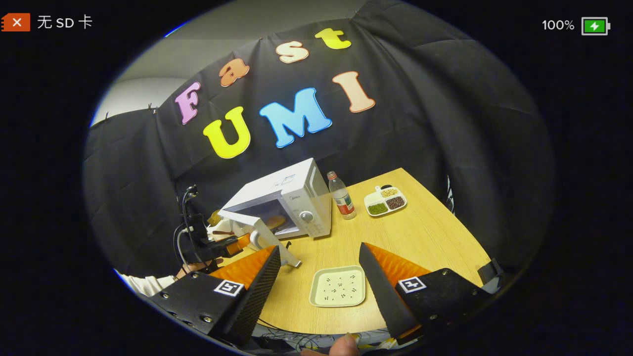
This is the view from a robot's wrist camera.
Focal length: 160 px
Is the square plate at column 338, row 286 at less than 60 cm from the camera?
Yes
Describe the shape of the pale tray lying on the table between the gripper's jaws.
The tray is roughly square with rounded corners.
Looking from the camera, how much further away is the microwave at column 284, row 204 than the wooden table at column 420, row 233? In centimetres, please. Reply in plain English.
My estimate is 16.0 cm.
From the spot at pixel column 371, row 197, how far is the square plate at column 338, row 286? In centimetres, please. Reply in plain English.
Roughly 41.3 cm.
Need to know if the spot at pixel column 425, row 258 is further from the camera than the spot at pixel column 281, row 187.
No
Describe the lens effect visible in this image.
Strong fisheye distortion with dark edges
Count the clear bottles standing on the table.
There is one clear bottle on the table.
